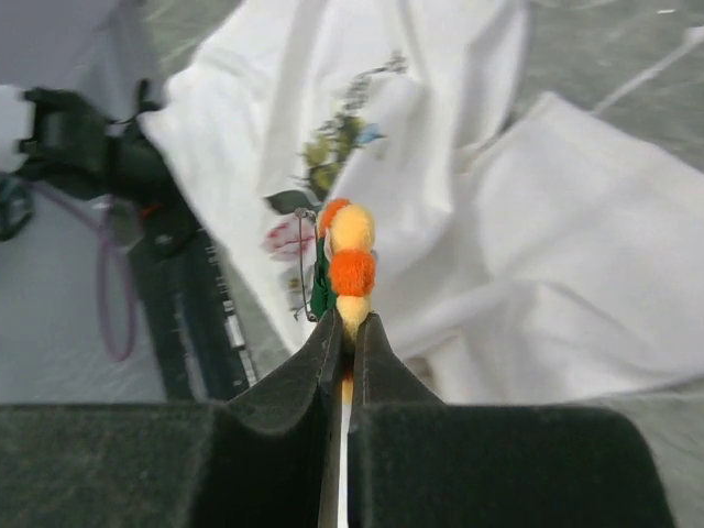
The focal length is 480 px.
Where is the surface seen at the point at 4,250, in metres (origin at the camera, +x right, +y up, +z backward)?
(-0.540, 0.022, -0.759)

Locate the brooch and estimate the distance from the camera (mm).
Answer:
[349,259], 141 mm

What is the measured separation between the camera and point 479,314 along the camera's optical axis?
286 millimetres

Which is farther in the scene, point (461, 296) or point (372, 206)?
point (372, 206)

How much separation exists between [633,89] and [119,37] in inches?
25.11

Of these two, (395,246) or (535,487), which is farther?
(395,246)

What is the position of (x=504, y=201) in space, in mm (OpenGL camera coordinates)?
(107, 44, -329)

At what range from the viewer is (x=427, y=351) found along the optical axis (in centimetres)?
29.4

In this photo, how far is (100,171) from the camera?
0.47 metres

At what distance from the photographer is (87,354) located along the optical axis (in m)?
0.59

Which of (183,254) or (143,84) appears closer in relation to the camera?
(183,254)

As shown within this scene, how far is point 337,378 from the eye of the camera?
3.56 inches

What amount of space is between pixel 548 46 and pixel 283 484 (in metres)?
0.36

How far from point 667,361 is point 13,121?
520 mm

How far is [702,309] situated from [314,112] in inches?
13.24

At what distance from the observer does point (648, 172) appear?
0.28m

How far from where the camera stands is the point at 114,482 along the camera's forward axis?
0.101 feet

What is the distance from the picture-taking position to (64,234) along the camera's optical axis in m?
0.66
